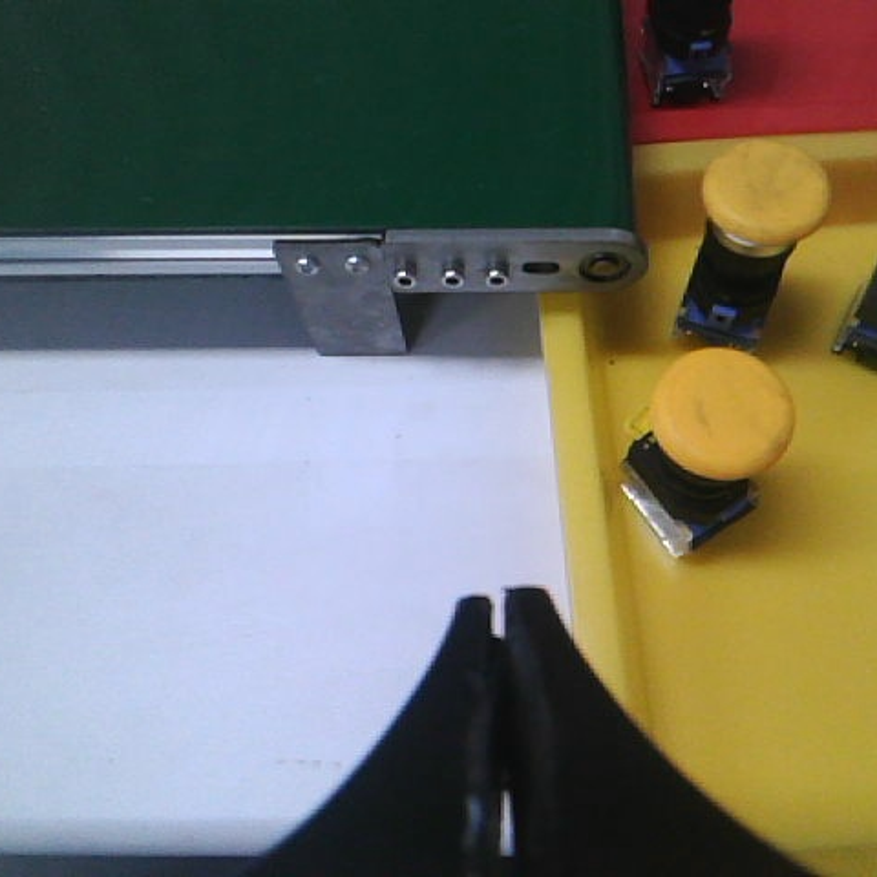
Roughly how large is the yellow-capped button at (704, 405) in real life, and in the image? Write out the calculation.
Actual span: about 3.7 cm
Edges: (658, 382), (786, 446)
Span in the image = sqrt((786 - 658)^2 + (446 - 382)^2) = 143 px
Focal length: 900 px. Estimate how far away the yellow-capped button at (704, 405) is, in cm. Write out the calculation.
Distance from the camera = focal length * actual span / span in the image = 900 * 3.7 / 143 = 23.3 cm
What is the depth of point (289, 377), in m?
0.333
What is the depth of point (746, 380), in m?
0.241
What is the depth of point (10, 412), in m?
0.329
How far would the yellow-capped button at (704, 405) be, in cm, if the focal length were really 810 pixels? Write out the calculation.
Distance from the camera = focal length * actual span / span in the image = 810 * 3.7 / 143 = 21.0 cm
